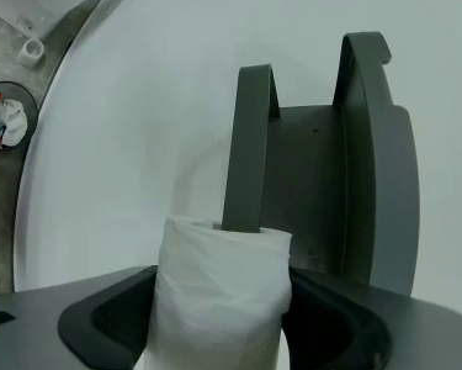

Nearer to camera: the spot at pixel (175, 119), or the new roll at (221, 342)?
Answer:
the new roll at (221, 342)
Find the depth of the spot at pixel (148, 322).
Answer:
0.071 m from the camera.
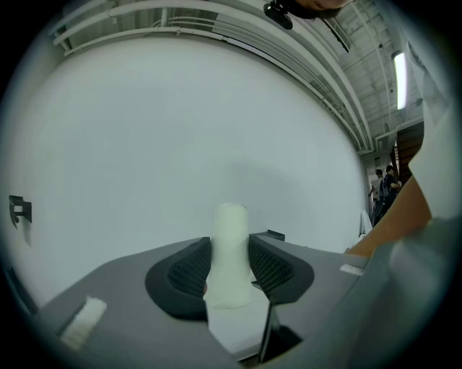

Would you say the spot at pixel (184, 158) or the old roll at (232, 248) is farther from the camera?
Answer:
The spot at pixel (184, 158), by depth.
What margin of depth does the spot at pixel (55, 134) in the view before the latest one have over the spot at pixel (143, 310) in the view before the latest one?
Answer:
Roughly 0.219 m.
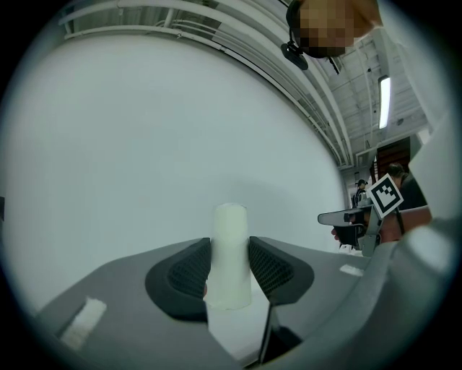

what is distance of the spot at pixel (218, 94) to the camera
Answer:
0.474 m or so.
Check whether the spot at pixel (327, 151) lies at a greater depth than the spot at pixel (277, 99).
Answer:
yes
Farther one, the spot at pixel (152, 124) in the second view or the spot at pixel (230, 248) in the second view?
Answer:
That would be the spot at pixel (152, 124) in the second view.
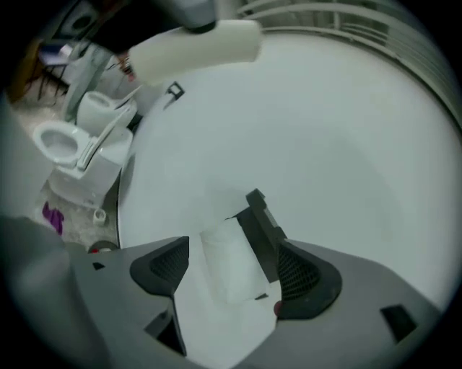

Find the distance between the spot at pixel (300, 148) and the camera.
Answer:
That's 0.217 m.
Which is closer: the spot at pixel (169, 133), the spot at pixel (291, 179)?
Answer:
The spot at pixel (291, 179) is the nearer one.
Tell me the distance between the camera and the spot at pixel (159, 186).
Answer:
The camera is 0.368 m from the spot at pixel (159, 186).
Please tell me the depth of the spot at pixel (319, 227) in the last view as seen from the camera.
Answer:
It's roughly 0.161 m from the lens.
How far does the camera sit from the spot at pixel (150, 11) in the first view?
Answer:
Maybe 0.265 m.
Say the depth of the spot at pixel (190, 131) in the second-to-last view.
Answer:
That's 0.355 m.
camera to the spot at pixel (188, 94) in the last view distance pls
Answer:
About 0.606 m from the camera.
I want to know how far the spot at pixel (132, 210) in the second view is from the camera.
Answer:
About 0.241 m from the camera.
